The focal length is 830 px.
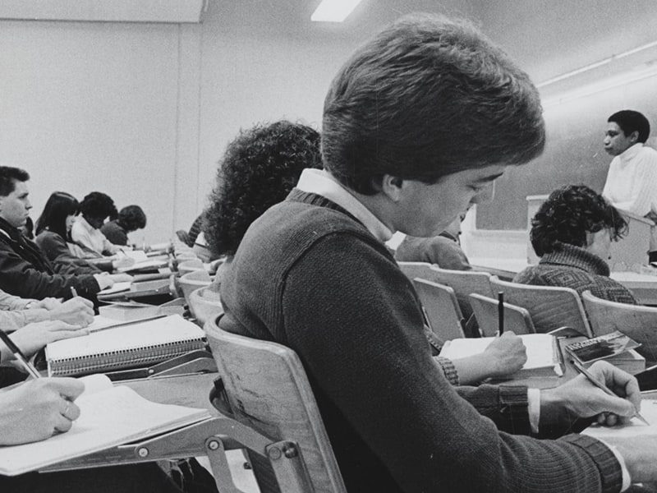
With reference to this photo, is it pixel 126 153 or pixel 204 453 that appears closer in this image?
pixel 204 453

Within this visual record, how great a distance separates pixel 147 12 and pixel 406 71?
8542mm

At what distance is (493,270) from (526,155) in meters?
4.01

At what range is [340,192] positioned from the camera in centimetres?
116

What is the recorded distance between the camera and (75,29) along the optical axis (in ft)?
30.4

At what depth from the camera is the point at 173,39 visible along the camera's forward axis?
9.57m

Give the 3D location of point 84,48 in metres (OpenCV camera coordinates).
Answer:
(-2.81, -2.29, 9.29)

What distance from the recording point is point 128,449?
92 cm

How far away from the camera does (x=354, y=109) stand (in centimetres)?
113

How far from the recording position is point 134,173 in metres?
9.59

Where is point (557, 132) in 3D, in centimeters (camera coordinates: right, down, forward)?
(214, -108, 834)

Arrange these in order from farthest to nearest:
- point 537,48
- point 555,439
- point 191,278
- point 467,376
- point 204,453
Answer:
point 537,48 → point 191,278 → point 467,376 → point 555,439 → point 204,453

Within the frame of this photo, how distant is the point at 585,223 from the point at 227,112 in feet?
23.5

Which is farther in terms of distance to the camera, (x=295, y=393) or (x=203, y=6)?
(x=203, y=6)

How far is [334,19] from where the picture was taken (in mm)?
9566

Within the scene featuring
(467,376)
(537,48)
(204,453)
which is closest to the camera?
(204,453)

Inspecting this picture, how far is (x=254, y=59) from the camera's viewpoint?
9915 mm

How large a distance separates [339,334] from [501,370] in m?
0.64

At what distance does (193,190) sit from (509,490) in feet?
29.6

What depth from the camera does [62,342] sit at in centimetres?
194

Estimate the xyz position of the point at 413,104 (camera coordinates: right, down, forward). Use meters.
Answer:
(0.11, -0.18, 1.08)

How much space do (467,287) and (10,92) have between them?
289 inches

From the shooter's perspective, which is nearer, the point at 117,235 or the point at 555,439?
the point at 555,439
